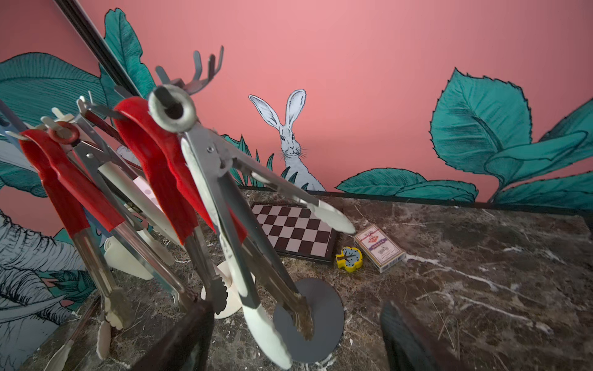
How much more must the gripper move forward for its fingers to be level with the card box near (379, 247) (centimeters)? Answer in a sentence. The axial distance from the jaws to the card box near (379, 247) is 28.5 centimeters.
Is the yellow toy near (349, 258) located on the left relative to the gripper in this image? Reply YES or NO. NO.
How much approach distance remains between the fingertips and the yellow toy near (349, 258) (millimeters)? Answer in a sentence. The fingertips would draw level with the yellow toy near (349, 258) after a forward move of 279 millimeters.
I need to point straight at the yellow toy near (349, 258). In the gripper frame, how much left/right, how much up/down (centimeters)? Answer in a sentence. Aligning the claw with the yellow toy near (349, 258) in gripper coordinates takes 11.7 centimeters to the right and 23.5 centimeters down.
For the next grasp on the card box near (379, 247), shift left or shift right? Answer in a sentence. In the photo, the card box near (379, 247) is found to the right of the gripper.
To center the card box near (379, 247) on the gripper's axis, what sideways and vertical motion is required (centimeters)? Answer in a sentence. To center the card box near (379, 247) on the tool axis, the gripper moves 17.9 centimeters to the right and 21.1 centimeters down.
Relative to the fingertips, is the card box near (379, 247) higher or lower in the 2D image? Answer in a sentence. In the 2D image, the card box near (379, 247) appears higher than the fingertips.
